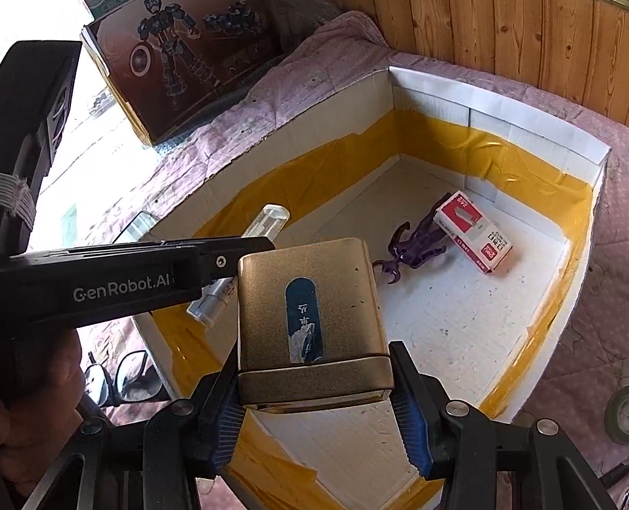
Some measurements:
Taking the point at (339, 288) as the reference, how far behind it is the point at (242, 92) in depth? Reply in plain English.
I'd say 53.7 cm.
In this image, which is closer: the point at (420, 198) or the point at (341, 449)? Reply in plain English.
The point at (341, 449), I think.
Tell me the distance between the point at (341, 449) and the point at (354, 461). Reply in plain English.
1.3 cm or so.
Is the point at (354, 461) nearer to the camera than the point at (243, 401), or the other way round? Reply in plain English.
The nearer one is the point at (243, 401).
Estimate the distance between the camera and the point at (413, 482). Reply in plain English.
16.3 cm, roughly.
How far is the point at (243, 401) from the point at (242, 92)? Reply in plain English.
I'd say 69.5 cm.
